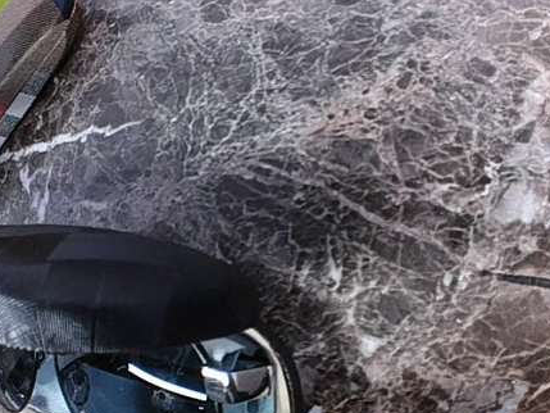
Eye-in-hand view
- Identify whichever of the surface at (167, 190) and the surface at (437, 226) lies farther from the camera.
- the surface at (167, 190)
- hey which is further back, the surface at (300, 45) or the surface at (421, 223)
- the surface at (300, 45)
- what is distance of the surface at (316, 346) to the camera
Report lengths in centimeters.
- 11.3 cm
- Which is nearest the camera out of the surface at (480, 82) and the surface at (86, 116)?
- the surface at (480, 82)
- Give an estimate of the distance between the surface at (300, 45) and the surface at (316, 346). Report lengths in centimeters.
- 9.4 cm
